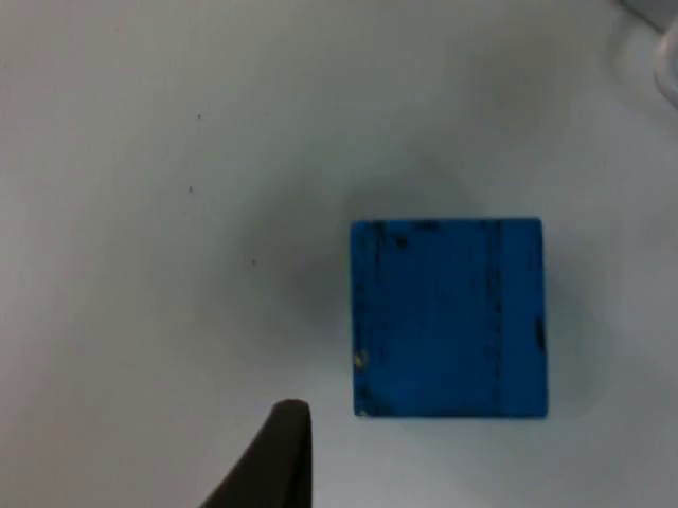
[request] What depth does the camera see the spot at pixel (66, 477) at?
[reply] I'd estimate 8.7in.
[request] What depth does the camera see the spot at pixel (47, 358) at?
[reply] I'd estimate 8.7in.
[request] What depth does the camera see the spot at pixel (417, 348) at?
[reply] I'd estimate 6.7in.
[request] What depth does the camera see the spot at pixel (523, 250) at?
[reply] I'd estimate 6.7in.
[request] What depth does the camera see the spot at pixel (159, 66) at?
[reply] I'd estimate 8.7in.
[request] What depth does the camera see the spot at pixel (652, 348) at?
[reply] I'd estimate 8.6in.
